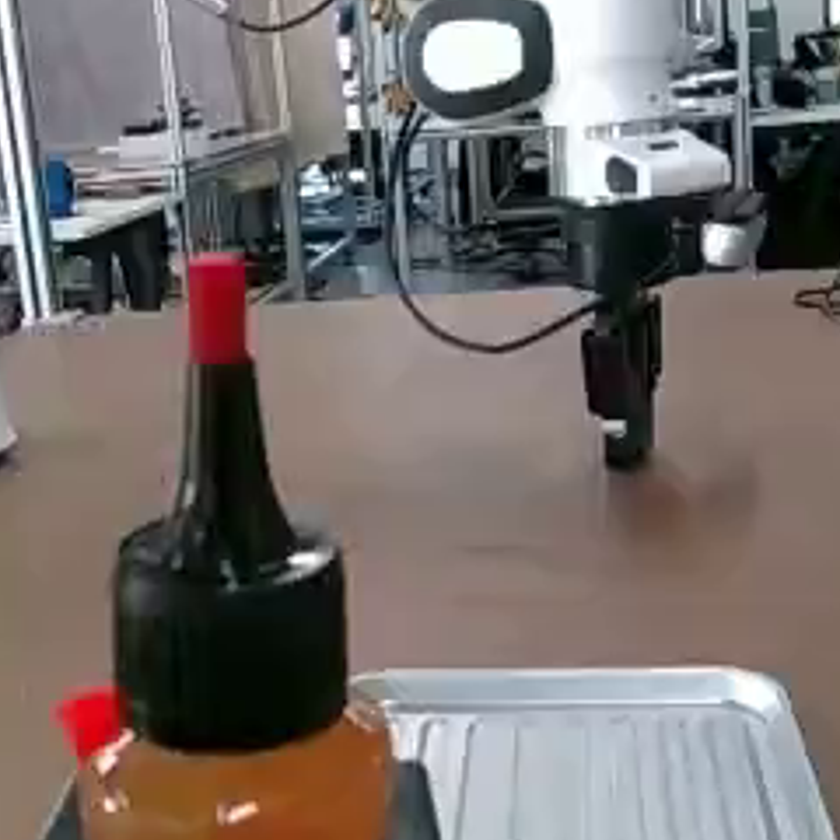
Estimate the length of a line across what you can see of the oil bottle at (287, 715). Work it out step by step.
True size ≈ 2.3 cm
Edge pixels: (124, 715), (379, 715)
Size in pixels = 379 − 124 = 255 px
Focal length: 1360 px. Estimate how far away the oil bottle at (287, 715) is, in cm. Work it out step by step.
Distance = focal length × true size / size in pixels = 1360 × 2.3 / 255 = 12.3 cm
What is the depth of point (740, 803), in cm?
50.9
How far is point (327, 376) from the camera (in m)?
1.27
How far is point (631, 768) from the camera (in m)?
0.54
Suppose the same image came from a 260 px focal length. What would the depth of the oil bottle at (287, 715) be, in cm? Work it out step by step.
Distance = focal length × true size / size in pixels = 260 × 2.3 / 255 = 2.3 cm
